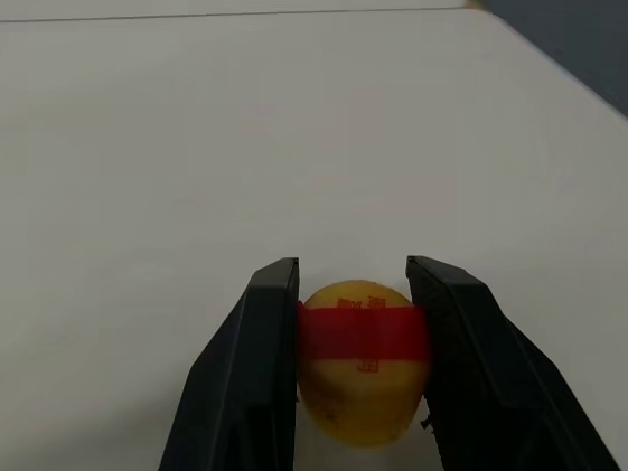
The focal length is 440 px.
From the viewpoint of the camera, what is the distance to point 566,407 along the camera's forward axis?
6.1cm

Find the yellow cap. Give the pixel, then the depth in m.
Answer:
[361, 377], 0.076 m

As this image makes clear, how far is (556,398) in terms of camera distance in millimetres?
61

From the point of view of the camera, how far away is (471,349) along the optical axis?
6.5 centimetres

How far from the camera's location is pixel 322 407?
0.08 m

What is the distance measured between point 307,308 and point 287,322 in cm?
1.3

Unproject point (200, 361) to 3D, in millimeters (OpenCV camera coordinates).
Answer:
(-17, 19, 65)

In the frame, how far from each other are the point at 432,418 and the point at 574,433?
27mm

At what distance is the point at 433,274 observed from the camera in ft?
0.28

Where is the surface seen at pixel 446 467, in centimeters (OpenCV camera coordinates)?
(2.2, 3.9, 7.5)

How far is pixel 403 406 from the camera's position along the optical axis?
79 millimetres

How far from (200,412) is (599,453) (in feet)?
0.17

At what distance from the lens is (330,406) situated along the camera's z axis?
80 millimetres

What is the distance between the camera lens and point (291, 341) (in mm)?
78
